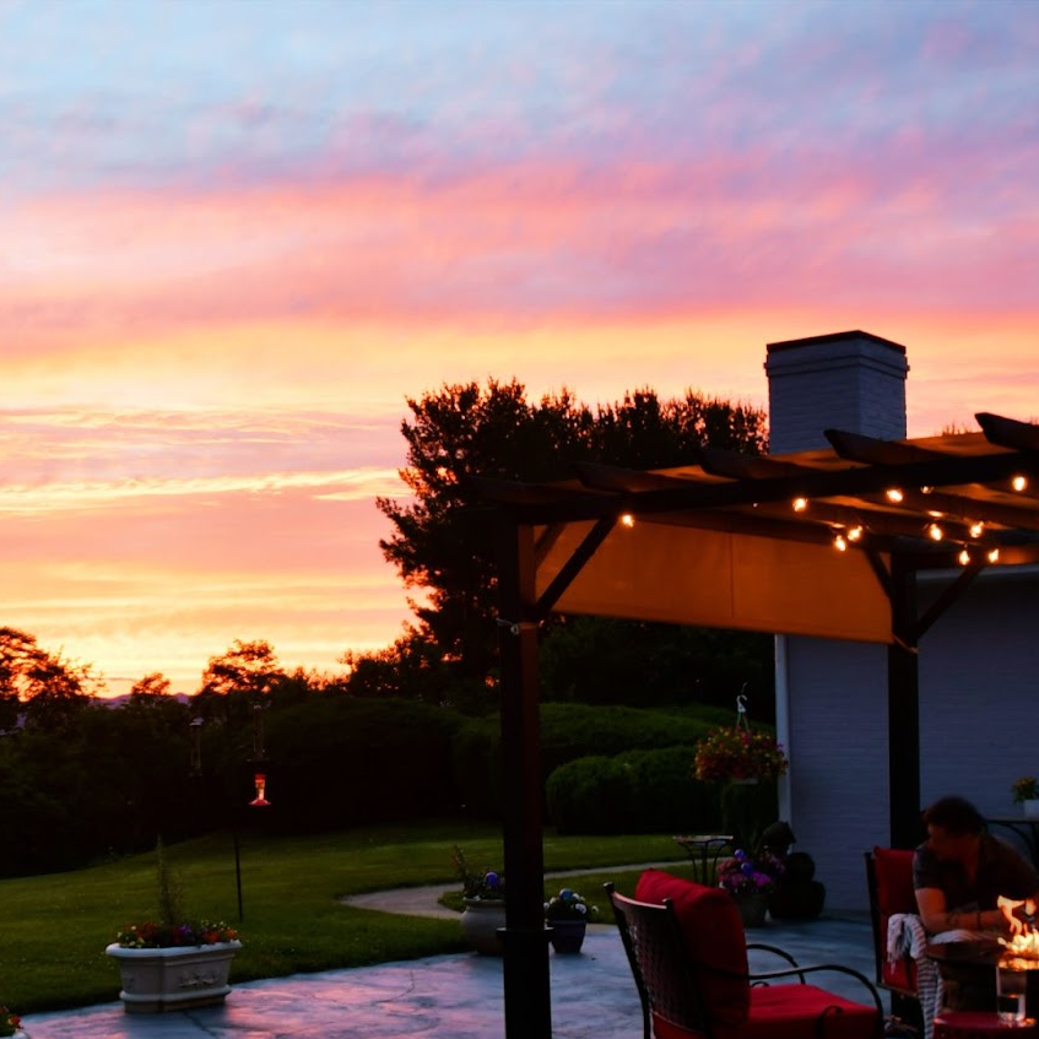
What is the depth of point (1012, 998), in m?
6.84
